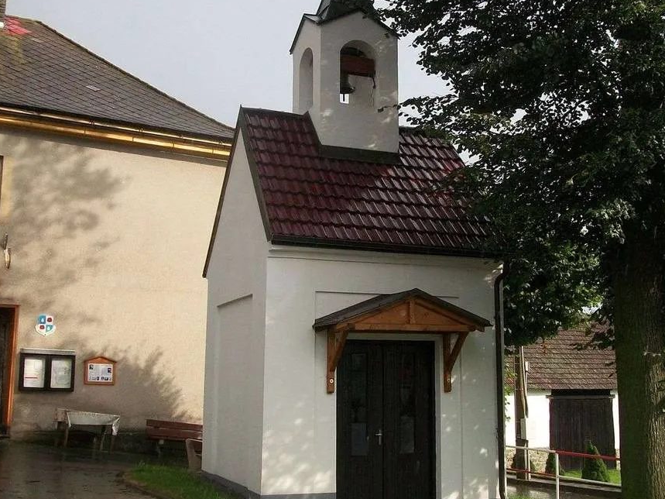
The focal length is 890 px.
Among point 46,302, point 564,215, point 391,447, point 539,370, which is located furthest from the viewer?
point 539,370

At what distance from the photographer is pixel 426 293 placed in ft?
40.9

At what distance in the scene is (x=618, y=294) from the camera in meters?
11.4

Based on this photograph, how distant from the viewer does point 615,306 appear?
1162 centimetres

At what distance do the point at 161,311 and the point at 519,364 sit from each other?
10.8 m

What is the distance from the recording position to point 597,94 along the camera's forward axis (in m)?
11.2

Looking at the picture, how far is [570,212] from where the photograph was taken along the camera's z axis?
10.5 metres

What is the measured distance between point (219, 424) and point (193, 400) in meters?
7.11

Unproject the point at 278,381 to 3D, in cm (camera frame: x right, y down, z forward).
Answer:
(-72, 175, 1193)

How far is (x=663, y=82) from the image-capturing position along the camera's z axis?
10438 millimetres

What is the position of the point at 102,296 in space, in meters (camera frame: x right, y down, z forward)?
(-5.16, 1.05, 20.23)

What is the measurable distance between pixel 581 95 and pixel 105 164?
12520 millimetres

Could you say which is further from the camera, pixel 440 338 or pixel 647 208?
pixel 440 338

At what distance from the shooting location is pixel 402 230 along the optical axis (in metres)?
13.0

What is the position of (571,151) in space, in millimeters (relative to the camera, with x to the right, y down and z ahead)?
(3101, -1268, 11444)

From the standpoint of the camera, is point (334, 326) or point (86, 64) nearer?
point (334, 326)

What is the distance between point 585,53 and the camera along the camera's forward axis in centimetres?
1072

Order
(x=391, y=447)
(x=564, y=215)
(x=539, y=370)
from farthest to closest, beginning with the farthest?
(x=539, y=370)
(x=391, y=447)
(x=564, y=215)

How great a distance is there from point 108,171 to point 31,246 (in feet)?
8.04

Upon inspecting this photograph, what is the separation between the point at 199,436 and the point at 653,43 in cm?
1296

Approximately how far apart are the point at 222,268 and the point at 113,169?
7.19m

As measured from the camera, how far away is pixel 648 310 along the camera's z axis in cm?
1111

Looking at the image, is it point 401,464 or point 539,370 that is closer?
point 401,464
